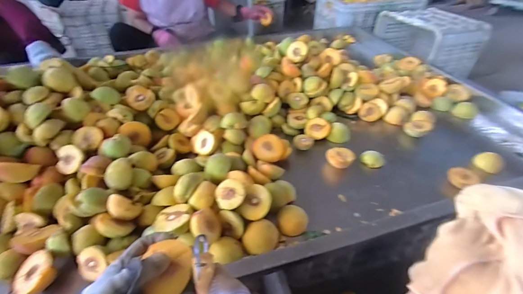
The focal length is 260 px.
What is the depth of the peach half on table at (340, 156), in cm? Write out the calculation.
Edge pixels: (325, 157), (355, 157)
Actual size ≈ 7.5 cm
Size in the image = 355 - 325 = 30 px
Depth = focal length × actual size / size in the image = 260 × 7.5 / 30 = 65.0 cm
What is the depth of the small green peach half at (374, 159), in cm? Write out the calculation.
Edge pixels: (359, 159), (385, 159)
Actual size ≈ 6.3 cm
Size in the image = 385 - 359 = 26 px
Depth = focal length × actual size / size in the image = 260 × 6.3 / 26 = 63.0 cm
